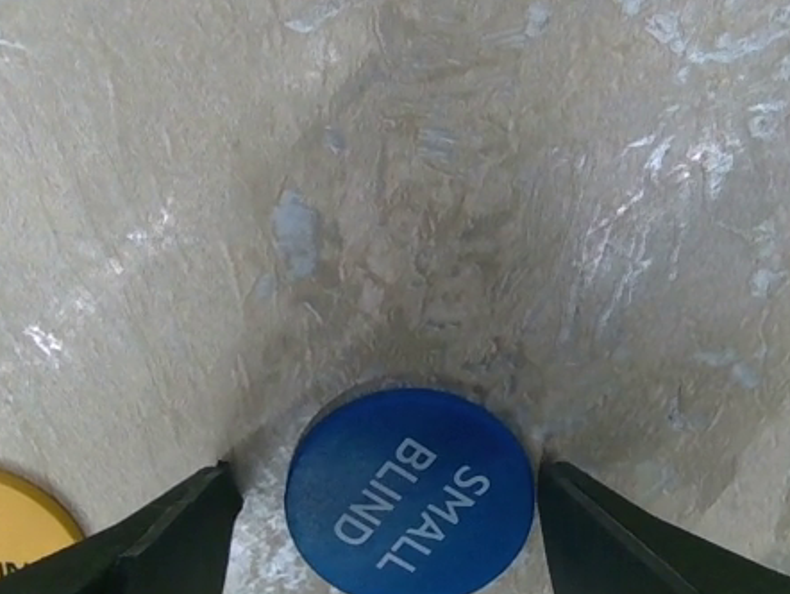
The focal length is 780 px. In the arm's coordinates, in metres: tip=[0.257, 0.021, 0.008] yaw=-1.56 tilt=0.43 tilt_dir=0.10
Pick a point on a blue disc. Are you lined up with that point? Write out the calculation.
Blue disc: at (413, 489)
Where the gripper would land: (385, 475)
Error right in the image ≈ 0.005 m
Error up in the image ≈ -0.002 m
Image right, in the arm's axes = (cos(yaw), sin(yaw)) = (cos(-1.56), sin(-1.56)) = (0.011, -1.000)
Image up, in the arm's axes = (-sin(yaw), cos(yaw)) = (1.000, 0.011)
Move = error right · image right + error up · image up = 0.005 · (0.011, -1.000) + (-0.002) · (1.000, 0.011) = (-0.002, -0.005) m
Target = tip + move = (0.257, 0.021) + (-0.002, -0.005) = (0.255, 0.016) m
Distance to move = √((-0.002)² + (-0.005)²) = 0.005 m
Lined up (within 0.02 m)? 0.005 < 0.02, so yes
